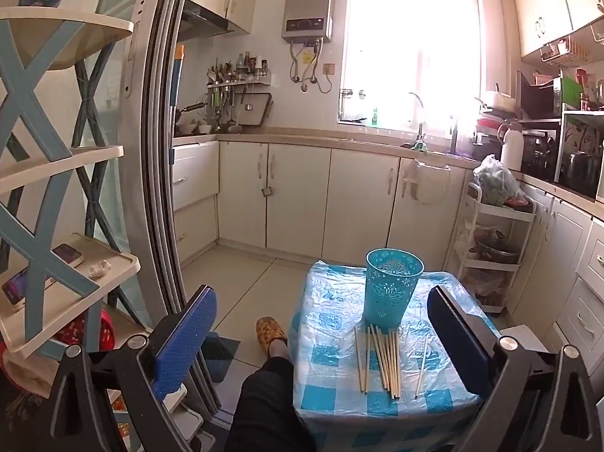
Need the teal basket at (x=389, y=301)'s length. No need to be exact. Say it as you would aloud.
one hundred ninety-four millimetres
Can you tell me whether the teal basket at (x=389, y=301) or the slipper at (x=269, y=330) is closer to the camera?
the teal basket
